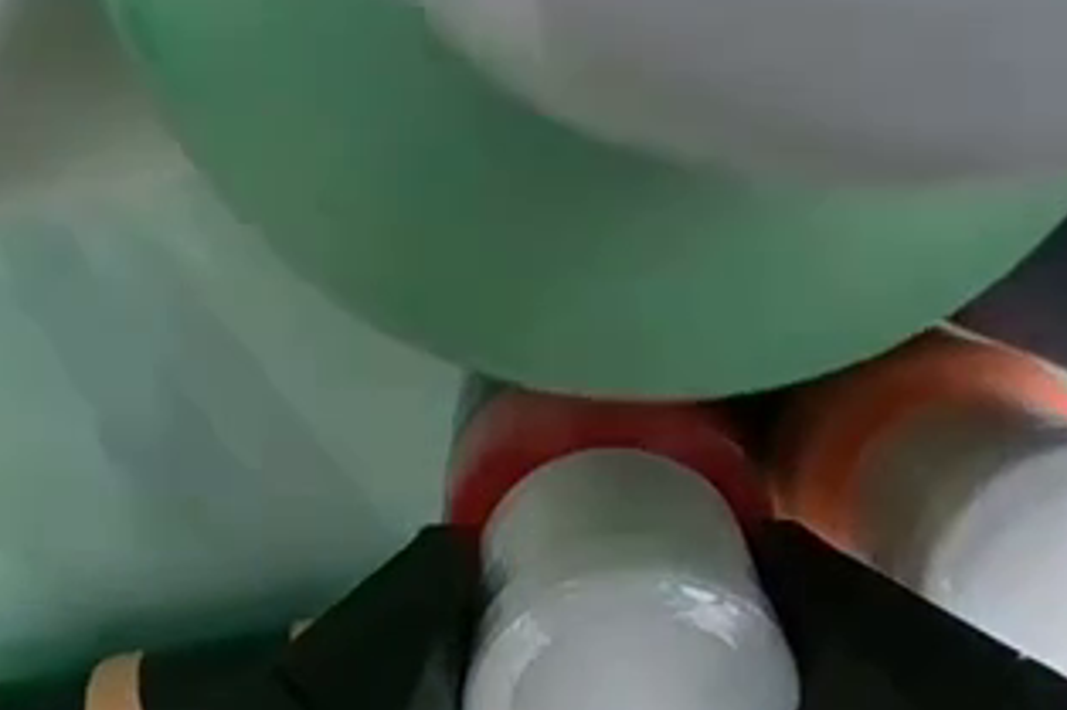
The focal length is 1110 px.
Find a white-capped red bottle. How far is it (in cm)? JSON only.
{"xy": [616, 681], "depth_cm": 8.6}
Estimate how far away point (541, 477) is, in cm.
10.0
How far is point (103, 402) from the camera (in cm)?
18.5
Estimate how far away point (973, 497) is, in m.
0.09
